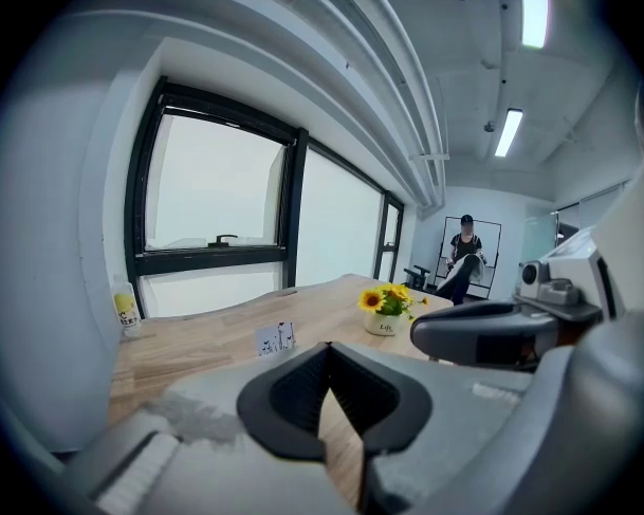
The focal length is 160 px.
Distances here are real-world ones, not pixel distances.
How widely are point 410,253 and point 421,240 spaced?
23.98 inches

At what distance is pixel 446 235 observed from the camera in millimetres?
2762

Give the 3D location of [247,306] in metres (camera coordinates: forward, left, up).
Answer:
(0.627, 0.314, -0.207)

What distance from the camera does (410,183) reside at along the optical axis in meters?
2.210

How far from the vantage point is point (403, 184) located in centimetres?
197.7

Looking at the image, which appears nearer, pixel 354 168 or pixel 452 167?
pixel 354 168

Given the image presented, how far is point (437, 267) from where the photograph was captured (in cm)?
300.8

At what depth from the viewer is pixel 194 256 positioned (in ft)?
2.276

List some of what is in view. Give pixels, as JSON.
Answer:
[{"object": "person", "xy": [464, 258]}]

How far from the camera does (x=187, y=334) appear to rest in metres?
0.380

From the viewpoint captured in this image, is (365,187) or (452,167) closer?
(365,187)

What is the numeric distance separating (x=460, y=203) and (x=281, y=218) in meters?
3.708

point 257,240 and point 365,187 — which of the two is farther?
point 365,187

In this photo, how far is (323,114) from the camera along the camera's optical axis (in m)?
0.777

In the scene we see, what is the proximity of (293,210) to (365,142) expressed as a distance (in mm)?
831

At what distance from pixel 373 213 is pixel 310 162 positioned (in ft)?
4.134

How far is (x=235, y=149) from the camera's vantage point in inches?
30.02

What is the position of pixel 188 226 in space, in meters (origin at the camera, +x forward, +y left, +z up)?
(0.694, 0.703, 0.163)
